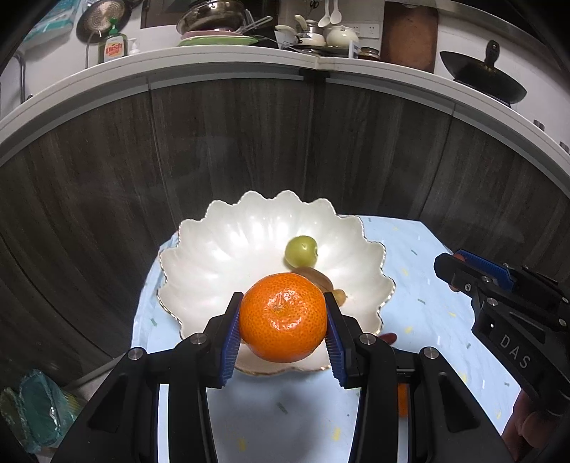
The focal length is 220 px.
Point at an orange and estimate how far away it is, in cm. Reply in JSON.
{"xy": [283, 316], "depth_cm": 8.8}
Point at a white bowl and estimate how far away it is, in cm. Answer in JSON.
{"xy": [221, 256], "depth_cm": 31.7}
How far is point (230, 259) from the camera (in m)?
0.323
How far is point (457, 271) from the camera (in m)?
0.108
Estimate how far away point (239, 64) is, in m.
0.344
